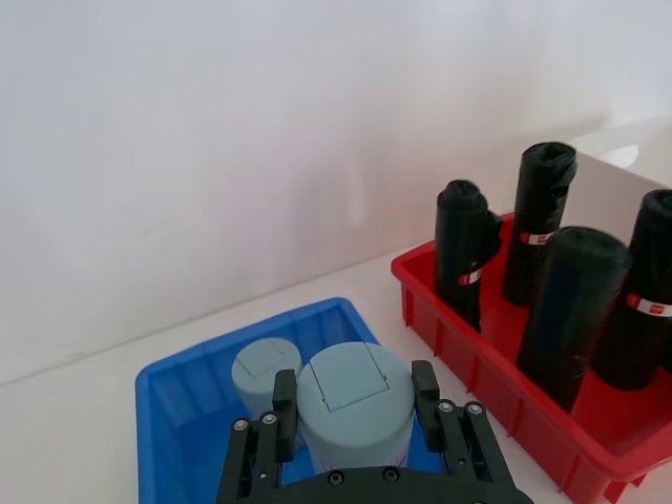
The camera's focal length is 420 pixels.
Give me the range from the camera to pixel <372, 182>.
46.5 cm
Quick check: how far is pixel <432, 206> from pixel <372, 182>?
10.1 cm
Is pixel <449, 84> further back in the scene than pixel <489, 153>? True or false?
False
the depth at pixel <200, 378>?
32.6 cm
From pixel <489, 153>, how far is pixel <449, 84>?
11.7 cm
